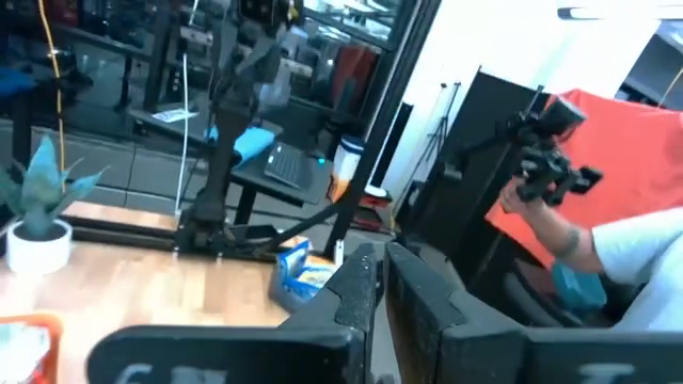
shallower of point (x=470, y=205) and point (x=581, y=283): point (x=581, y=283)
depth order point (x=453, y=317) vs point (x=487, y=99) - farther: point (x=487, y=99)
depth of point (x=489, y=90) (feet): 10
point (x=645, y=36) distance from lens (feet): 8
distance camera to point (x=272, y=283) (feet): 3
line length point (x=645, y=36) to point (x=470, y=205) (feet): 6
